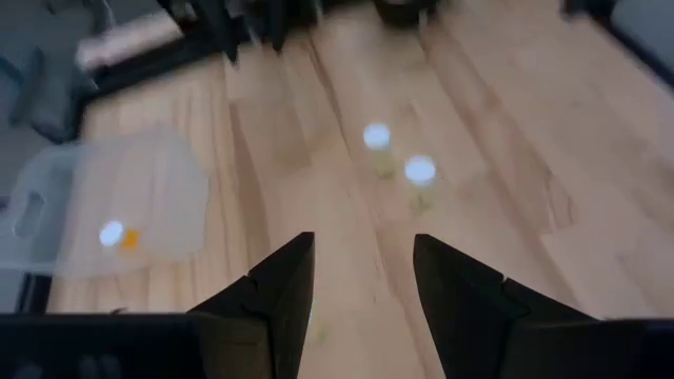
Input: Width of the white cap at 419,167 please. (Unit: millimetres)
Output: I'd say 27 mm.
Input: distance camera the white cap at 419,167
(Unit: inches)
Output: 12.0 in.
